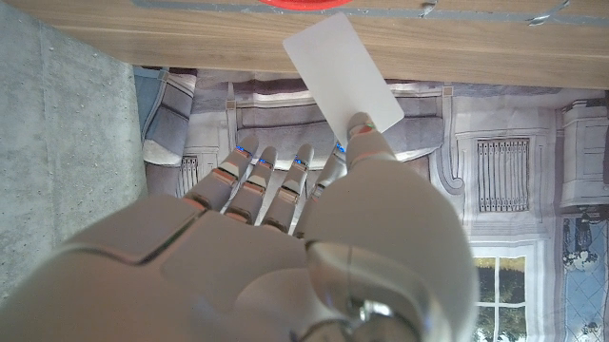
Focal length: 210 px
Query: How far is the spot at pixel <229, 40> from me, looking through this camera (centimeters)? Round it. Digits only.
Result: 41
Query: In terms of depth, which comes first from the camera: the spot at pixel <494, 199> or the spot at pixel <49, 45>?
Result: spot at pixel <49, 45>
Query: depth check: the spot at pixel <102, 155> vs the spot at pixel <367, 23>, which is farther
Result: spot at pixel <102, 155>
